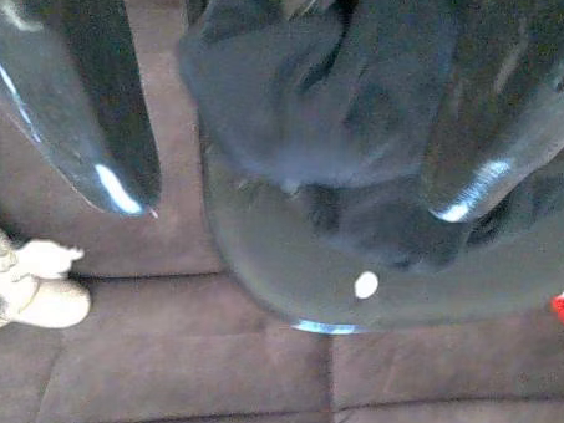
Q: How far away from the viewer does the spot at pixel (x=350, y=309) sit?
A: 50.7 centimeters
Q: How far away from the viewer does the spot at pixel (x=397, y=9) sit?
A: 25.1 centimeters
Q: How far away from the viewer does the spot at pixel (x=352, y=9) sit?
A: 25.5 centimeters
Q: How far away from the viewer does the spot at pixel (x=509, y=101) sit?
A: 7.2 centimeters
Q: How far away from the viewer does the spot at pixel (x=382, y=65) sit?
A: 25.1 centimeters
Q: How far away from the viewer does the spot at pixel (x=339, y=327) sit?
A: 51.6 centimeters
